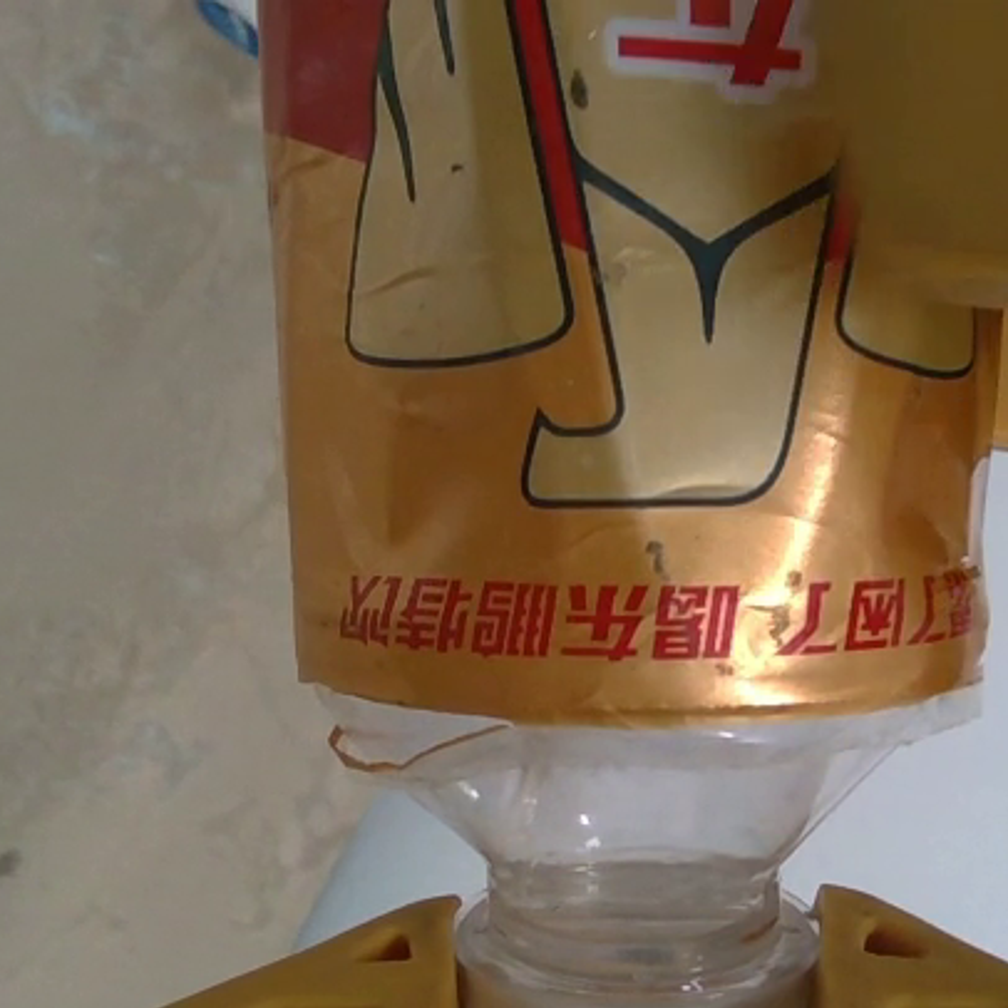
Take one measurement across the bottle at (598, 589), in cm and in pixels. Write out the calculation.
True span: about 4.9 cm
Endpoints: (297, 607), (978, 567)
Span in the image = sqrt((978 - 297)^2 + (607 - 567)^2) = 682 px
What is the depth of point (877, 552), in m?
0.064
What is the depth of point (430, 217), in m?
0.059
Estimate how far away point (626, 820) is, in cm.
6.7
